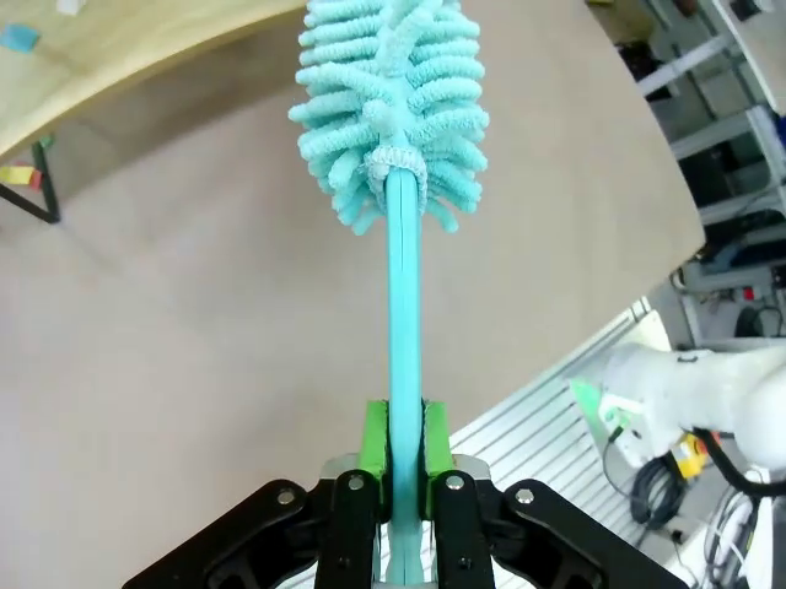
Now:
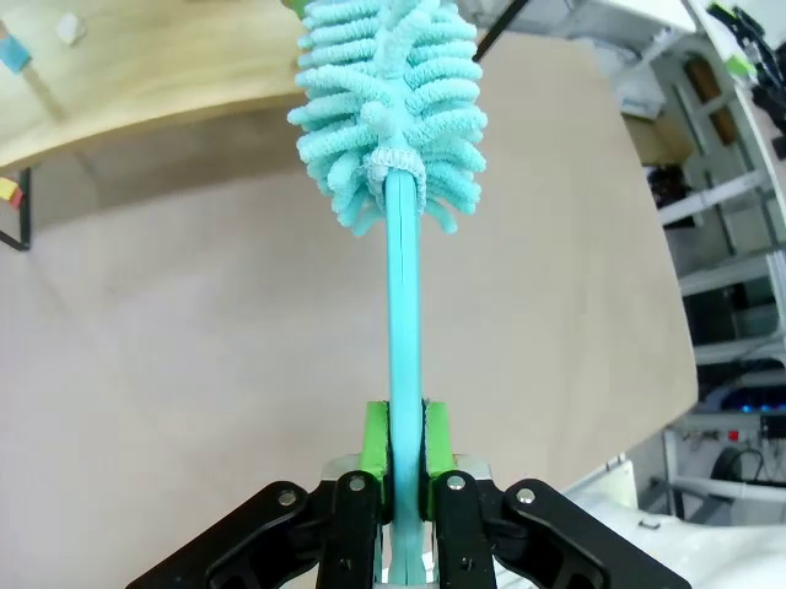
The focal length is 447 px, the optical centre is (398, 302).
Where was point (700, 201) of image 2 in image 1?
[672, 71]
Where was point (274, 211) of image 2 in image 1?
[286, 125]
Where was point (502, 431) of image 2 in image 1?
[534, 283]
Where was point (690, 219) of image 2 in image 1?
[666, 89]
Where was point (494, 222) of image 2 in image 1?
[484, 100]
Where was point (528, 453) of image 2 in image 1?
[562, 300]
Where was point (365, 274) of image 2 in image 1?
hidden
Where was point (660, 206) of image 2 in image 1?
[636, 80]
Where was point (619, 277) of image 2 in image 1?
[608, 134]
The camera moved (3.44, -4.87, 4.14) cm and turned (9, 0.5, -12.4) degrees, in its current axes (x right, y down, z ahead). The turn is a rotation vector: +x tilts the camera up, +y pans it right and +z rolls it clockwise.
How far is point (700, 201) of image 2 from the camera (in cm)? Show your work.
In image 1: (672, 71)
Lens distortion: too large to triangulate
Estimated depth: about 159.8 cm
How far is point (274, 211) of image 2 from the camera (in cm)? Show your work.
In image 1: (286, 125)
Lens distortion: too large to triangulate
Estimated depth: about 42.0 cm
